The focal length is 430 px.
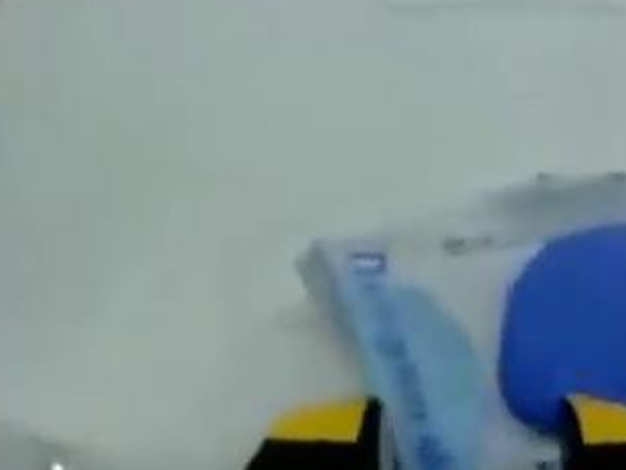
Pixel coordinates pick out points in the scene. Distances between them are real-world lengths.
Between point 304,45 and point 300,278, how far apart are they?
13.6 cm

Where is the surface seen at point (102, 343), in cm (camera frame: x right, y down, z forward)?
(-9.4, 4.4, 16.5)

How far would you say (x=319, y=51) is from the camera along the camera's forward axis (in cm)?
22.4

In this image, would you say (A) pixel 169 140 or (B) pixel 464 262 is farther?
(A) pixel 169 140

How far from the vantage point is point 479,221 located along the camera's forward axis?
0.491 ft

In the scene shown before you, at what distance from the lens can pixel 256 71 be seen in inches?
8.74

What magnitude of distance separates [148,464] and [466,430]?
11.9 cm

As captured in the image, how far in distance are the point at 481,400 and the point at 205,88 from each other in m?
0.199

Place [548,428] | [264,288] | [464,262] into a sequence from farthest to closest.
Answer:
1. [264,288]
2. [464,262]
3. [548,428]

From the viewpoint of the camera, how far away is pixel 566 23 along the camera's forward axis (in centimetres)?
22.2

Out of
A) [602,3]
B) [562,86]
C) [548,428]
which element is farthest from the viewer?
[602,3]

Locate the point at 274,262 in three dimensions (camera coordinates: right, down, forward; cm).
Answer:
(-1.5, 1.1, 17.0)

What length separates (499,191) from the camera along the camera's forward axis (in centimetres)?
17.1

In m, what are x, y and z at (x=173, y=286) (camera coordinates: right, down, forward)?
(-0.059, 0.021, 0.172)

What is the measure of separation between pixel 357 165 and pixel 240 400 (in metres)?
0.108

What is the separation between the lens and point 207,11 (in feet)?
0.849

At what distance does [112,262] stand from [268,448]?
123 mm

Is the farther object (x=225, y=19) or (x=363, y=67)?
(x=225, y=19)

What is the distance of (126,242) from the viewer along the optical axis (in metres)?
0.185

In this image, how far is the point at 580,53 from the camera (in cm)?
20.7

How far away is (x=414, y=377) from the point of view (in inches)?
5.04

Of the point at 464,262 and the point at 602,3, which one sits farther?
the point at 602,3

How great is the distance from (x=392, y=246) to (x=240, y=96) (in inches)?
4.68
